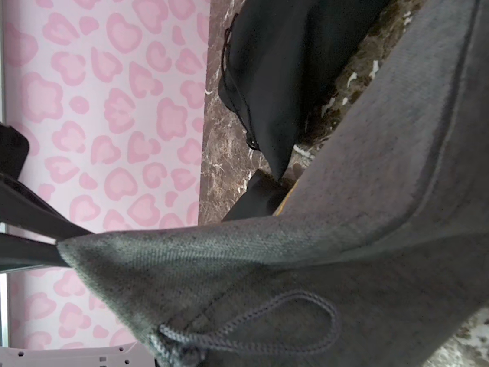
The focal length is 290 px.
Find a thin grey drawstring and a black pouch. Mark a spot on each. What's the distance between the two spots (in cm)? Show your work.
Thin grey drawstring: at (185, 352), depth: about 10.0 cm
Black pouch: at (306, 16), depth: about 22.8 cm
Difference across the image: about 20.9 cm
Depth difference = 22.8 - 10.0 = 12.8 cm
Total distance = sqrt(difference across the image^2 + depth difference^2) = sqrt(20.9^2 + 12.8^2) = 24.5 cm
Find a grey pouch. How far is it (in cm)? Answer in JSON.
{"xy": [234, 338], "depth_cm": 10.3}
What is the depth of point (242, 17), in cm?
29.8
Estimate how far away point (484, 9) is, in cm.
11.3
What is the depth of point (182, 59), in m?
0.679
